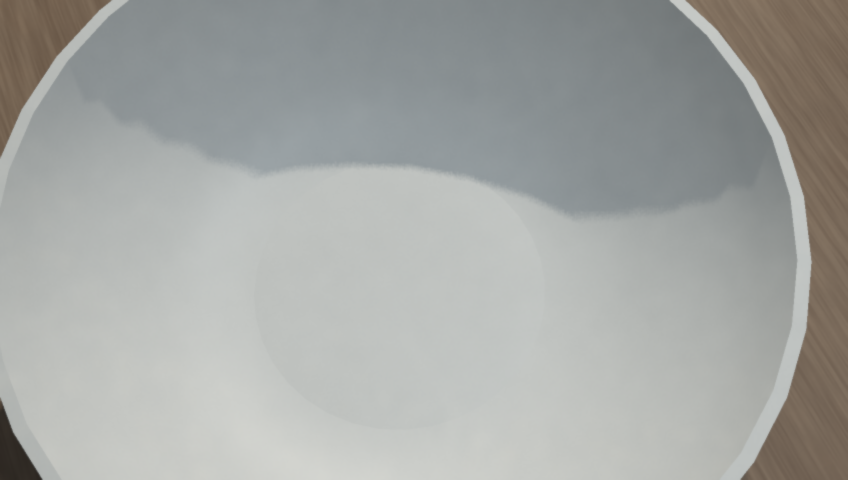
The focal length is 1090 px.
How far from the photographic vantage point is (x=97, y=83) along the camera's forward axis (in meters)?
0.268

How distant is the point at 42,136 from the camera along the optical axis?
10.08 inches

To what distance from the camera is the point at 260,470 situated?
0.836ft

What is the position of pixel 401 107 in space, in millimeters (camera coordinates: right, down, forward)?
(-6, -36, 300)

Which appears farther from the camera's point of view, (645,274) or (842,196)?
(842,196)

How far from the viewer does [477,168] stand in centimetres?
29.5

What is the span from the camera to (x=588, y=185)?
0.941 ft

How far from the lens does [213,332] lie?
27.4cm

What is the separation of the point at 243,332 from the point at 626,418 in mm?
97

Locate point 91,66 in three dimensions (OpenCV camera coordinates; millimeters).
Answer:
(-81, -42, 265)

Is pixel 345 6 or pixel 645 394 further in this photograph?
pixel 345 6

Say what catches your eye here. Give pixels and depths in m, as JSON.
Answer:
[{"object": "bowl", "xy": [398, 245], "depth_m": 0.285}]

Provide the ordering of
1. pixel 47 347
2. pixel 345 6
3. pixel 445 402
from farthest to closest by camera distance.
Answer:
pixel 345 6, pixel 445 402, pixel 47 347

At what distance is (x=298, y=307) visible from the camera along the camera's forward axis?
0.278 metres

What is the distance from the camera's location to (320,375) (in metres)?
0.271

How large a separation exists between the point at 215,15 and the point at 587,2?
9.6 cm

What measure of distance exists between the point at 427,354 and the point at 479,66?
0.265 ft

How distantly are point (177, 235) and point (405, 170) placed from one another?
0.063 metres
